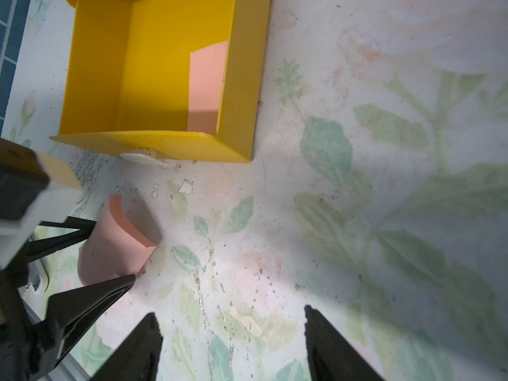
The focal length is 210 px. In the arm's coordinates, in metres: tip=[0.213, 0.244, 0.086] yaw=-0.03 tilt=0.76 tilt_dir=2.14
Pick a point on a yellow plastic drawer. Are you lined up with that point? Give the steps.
Yellow plastic drawer: at (135, 38)
Where the gripper would land if lowered straight down: (275, 283)
Offset right in the picture ~ -0.161 m
Offset up in the picture ~ 0.248 m
Picture right, in the arm's axes = (cos(yaw), sin(yaw)) = (cos(-0.03), sin(-0.03)) = (1.000, -0.030)
Picture up, in the arm's axes = (-sin(yaw), cos(yaw)) = (0.030, 1.000)
Move = offset right * picture right + offset up * picture up = -0.161 * (1.000, -0.030) + 0.248 * (0.030, 1.000) = (-0.154, 0.253) m
Target = tip + move = (0.213, 0.244) + (-0.154, 0.253) = (0.059, 0.497) m
Length of the move = sqrt((-0.154)**2 + 0.253**2) = 0.296 m
Lined up (within 0.02 m)? 0.296 >= 0.02, so no
